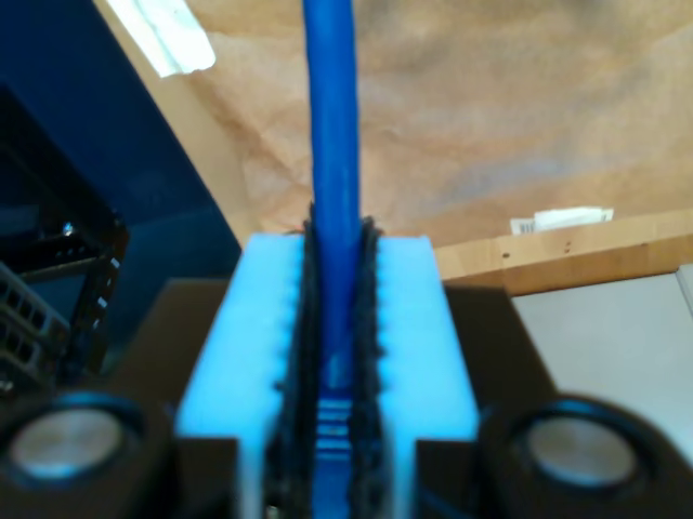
Operator: Which is closer to where the photo was taken from, the spot at (431, 237) or the spot at (425, 337)?
Robot: The spot at (425, 337) is closer to the camera.
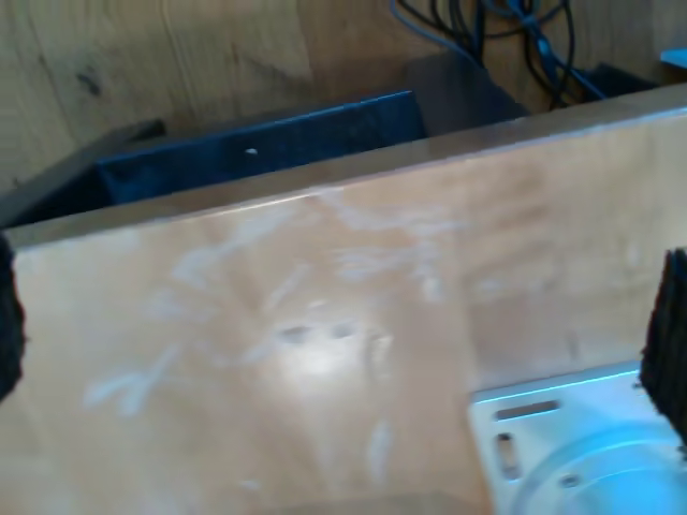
Operator: Which is closer to where the photo was taken from, the white base plate seen at (558, 440) or the spot at (654, 72)?
Robot: The white base plate seen at (558, 440) is closer to the camera.
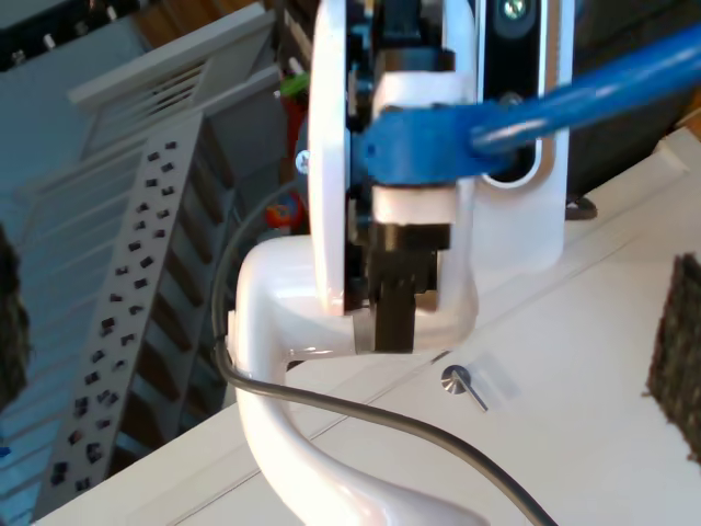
Operator: Which is closer to where the photo was taken from, the spot at (95, 278) or the spot at (644, 458)?
Robot: The spot at (644, 458) is closer to the camera.
